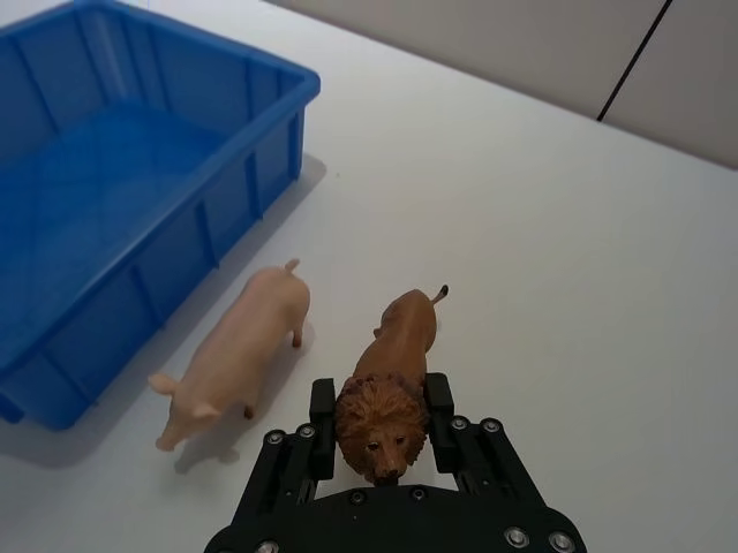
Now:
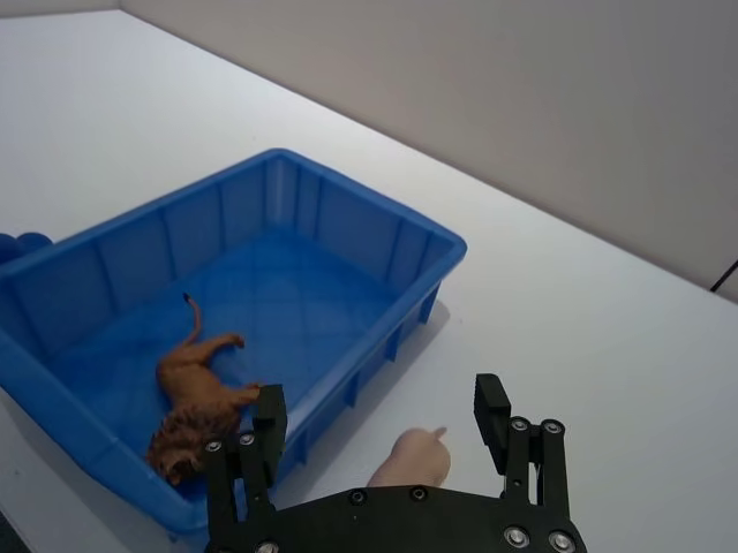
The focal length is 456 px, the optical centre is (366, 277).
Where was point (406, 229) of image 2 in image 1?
[255, 73]
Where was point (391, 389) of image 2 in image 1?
[261, 247]
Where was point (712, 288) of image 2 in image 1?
[598, 117]
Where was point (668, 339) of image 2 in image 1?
[552, 167]
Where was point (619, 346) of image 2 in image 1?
[504, 178]
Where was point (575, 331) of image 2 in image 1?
[460, 170]
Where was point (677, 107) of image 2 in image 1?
out of view
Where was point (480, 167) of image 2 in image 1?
[358, 21]
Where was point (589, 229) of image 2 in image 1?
[477, 74]
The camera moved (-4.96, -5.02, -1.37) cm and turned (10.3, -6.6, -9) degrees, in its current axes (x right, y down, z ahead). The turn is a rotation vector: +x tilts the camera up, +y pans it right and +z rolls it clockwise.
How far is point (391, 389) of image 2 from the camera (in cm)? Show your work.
Match in image 1: (261, 247)
Lens distortion: small
Without the rotation = (261, 247) rotated by (-10.3, 6.6, 9) degrees = (314, 317)
Parallax in x = 314 - 391 = -77 px
Pixels from centre = 314 - 366 = -52 px
Depth = (focal length * move right - pixels from centre * move ahead) / parallax = (456 * (-4.96) - (-52) * (-1.37)) / (-77) = (-2261.76 - 71.24) / (-77) = -2333 / (-77) = 30.3 cm
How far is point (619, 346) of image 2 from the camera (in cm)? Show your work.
Match in image 1: (504, 178)
Lens distortion: small
Without the rotation = (504, 178) rotated by (-10.3, 6.6, 9) degrees = (568, 286)
Parallax in y = 286 - 346 = -60 px
Pixels from centre = 286 - 277 = 9 px
Depth = (focal length * move down - pixels from centre * move ahead) / parallax = (456 * (-5.02) - 9 * (-1.37)) / (-60) = (-2289.12 - (-12.33)) / (-60) = -2276.79 / (-60) = 37.9 cm
